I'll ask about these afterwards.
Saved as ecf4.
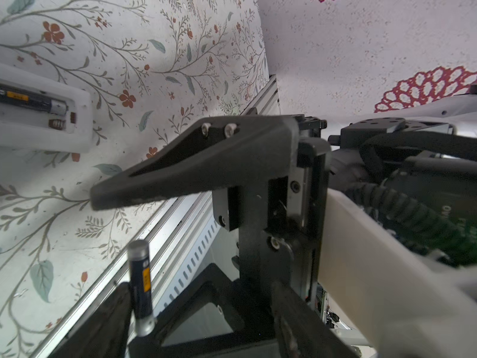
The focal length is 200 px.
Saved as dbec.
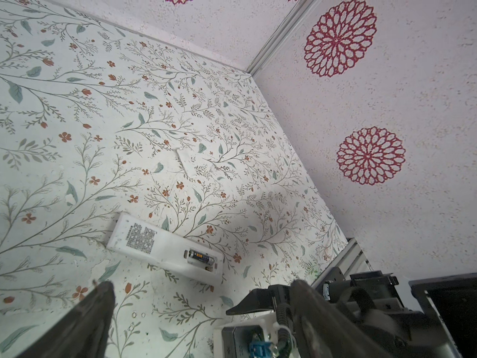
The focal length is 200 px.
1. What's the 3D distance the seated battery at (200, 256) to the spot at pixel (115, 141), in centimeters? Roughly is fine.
about 24 centimeters
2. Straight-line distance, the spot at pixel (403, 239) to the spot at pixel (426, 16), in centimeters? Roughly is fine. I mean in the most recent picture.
about 56 centimeters
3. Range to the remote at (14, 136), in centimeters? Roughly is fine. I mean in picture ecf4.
about 11 centimeters
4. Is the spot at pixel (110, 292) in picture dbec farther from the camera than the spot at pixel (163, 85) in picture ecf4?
no
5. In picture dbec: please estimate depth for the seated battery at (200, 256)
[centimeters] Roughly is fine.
about 31 centimeters
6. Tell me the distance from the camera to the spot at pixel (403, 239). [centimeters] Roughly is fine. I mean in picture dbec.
about 69 centimeters
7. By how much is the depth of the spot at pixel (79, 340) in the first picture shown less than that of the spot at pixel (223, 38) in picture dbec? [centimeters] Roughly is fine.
66 centimeters
